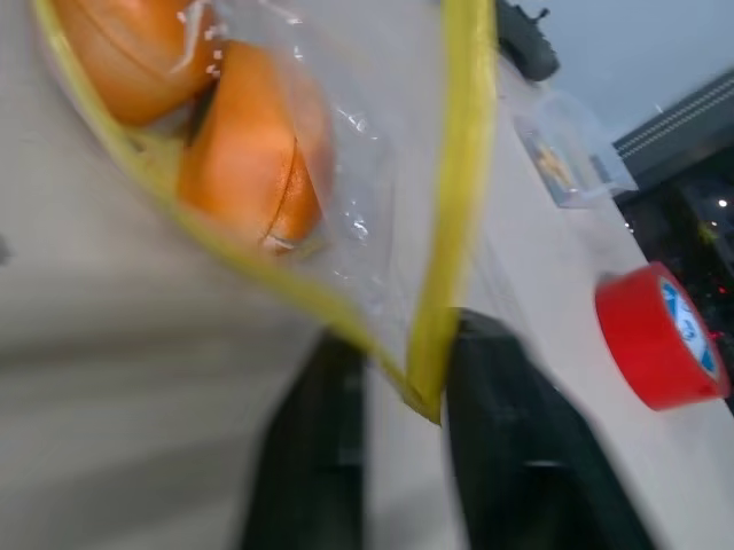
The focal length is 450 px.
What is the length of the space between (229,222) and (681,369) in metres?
0.319

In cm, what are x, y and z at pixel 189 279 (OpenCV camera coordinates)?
(-5.0, 0.0, 12.9)

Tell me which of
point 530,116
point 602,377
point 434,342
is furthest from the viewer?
point 530,116

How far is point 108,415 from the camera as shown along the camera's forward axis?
100 millimetres

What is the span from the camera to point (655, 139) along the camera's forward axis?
0.663 meters

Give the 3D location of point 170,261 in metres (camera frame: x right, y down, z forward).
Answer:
(-0.055, -0.005, 0.128)

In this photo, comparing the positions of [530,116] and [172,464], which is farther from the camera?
[530,116]

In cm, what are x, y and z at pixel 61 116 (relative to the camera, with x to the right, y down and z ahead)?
(-8.4, -4.6, 12.4)

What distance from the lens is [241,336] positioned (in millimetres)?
132

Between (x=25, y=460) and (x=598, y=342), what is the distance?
33.2cm

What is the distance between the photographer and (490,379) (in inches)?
2.78

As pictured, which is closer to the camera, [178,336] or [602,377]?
[178,336]

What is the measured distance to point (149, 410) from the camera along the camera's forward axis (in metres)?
0.106

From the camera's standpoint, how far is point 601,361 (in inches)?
12.14

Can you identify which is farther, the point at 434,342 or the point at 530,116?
the point at 530,116

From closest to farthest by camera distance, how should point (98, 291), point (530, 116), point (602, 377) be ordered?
1. point (98, 291)
2. point (602, 377)
3. point (530, 116)

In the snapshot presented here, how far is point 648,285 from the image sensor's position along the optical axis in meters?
0.336

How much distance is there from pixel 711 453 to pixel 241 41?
1.510 feet

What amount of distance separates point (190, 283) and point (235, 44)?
7.9 centimetres

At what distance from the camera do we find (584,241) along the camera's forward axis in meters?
0.403

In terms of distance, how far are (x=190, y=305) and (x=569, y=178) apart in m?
0.375

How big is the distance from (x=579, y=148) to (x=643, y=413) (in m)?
0.271

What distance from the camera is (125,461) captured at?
0.098m
